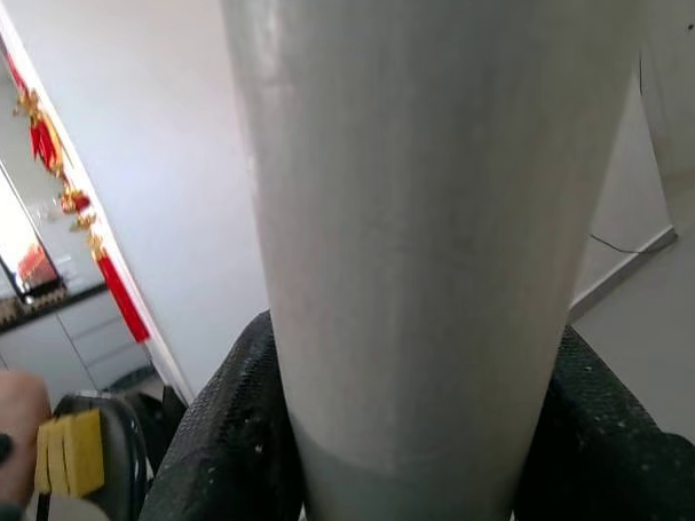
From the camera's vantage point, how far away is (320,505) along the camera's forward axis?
0.218ft

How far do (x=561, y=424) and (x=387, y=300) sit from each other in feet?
0.094

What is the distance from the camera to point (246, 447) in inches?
2.28

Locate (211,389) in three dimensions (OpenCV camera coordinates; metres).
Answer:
(-0.020, 0.019, 0.068)

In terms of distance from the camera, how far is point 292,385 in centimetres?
6.0

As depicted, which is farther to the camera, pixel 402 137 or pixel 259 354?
pixel 259 354

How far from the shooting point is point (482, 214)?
52 mm

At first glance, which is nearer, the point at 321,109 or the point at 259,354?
the point at 321,109

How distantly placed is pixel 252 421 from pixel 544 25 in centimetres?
5.6

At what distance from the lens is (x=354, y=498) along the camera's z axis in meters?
0.061

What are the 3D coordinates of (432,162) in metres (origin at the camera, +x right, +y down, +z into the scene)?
(0.009, -0.010, 0.049)

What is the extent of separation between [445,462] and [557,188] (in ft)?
0.115

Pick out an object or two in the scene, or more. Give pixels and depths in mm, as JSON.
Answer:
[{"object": "leg", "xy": [424, 215], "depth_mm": 52}]

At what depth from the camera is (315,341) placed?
5.5 centimetres

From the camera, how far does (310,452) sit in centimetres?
6.2

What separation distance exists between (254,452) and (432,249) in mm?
33

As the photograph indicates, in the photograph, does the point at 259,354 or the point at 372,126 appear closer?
the point at 372,126

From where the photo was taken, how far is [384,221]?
0.053m
